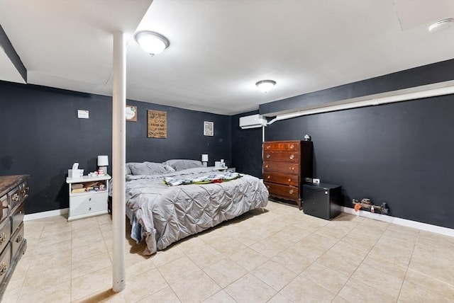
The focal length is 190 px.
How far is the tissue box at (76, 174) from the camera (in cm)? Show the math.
Edge pixels: (67, 173), (83, 173)
True span ≈ 27.8 cm
Span in pixels = 83 - 67 = 16 px
Distance from the camera = focal length × true span / span in pixels = 190 × 27.8 / 16 = 330.1 cm
